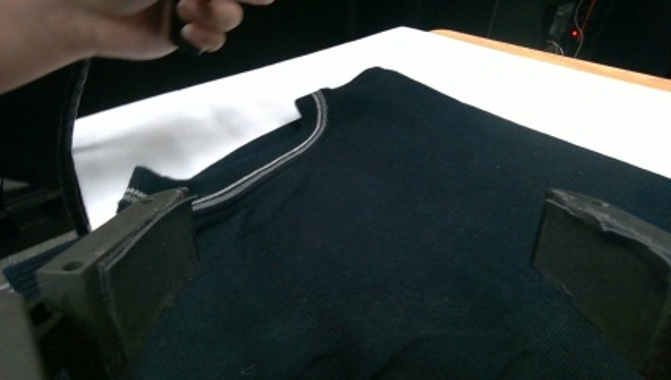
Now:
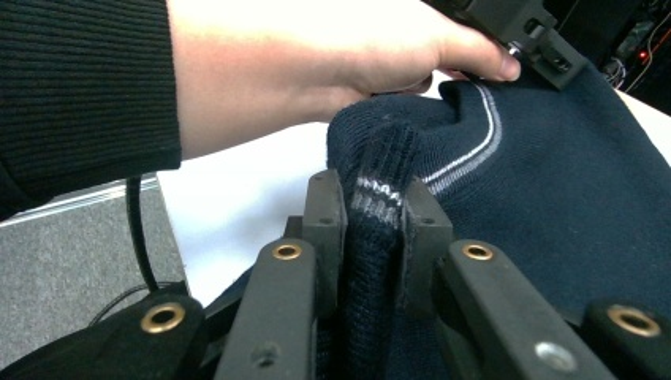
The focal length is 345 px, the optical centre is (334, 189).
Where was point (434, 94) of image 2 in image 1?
[338, 72]
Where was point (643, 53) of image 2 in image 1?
[574, 31]
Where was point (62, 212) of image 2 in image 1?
hidden
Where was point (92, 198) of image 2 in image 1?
hidden
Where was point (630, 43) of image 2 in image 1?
[559, 25]
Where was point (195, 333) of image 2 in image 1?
on the gripper
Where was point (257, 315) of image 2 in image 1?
on the gripper
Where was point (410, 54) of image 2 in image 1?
out of view
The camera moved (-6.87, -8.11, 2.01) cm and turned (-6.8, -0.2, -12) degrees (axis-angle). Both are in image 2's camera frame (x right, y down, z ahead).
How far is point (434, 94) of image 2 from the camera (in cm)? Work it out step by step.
In image 1: (338, 72)
Lens distortion: small
Corrected for the turn = (338, 72) rotated by (6.8, 0.2, 12) degrees = (369, 28)
Parallax in y = 28 − 94 = -66 px
Pixels from centre = 28 − 189 = -161 px
Depth = (focal length × move down − pixels from centre × move ahead) ÷ parallax = (345 × (-8.11) − (-161) × 2.01) ÷ (-66) = (-2797.95 − (-323.61)) ÷ (-66) = -2474.34 ÷ (-66) = 37.5 cm
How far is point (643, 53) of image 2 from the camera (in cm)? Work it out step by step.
In image 1: (574, 31)
Lens distortion: small
Corrected for the turn = (574, 31) rotated by (6.8, 0.2, 12) degrees = (623, 37)
Parallax in x = 623 − 643 = -20 px
Pixels from centre = 623 − 334 = 289 px
Depth = (focal length × move right − pixels from centre × move ahead) ÷ parallax = (345 × (-6.87) − 289 × 2.01) ÷ (-20) = (-2370.15 − 580.89) ÷ (-20) = -2951.04 ÷ (-20) = 147.6 cm
